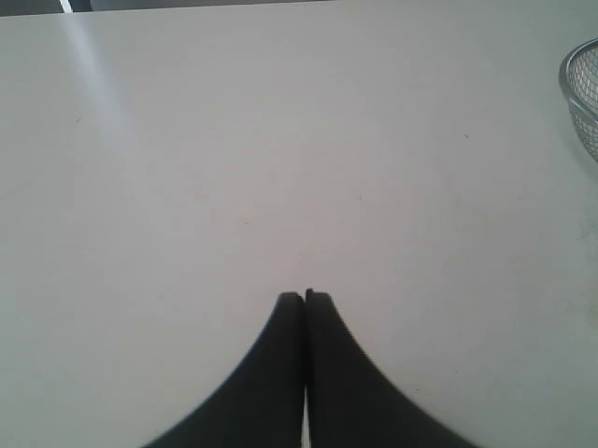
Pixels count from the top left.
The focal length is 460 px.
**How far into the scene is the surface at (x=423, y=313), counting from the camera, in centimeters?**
26.5 cm

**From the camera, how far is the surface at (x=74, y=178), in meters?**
0.373 m

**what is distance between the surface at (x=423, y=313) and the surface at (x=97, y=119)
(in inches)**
13.5 in

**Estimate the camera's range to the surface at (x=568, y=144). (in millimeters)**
381 mm

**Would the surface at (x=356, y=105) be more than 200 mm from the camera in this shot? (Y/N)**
Y

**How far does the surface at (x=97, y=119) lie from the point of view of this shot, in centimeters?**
43.8 cm

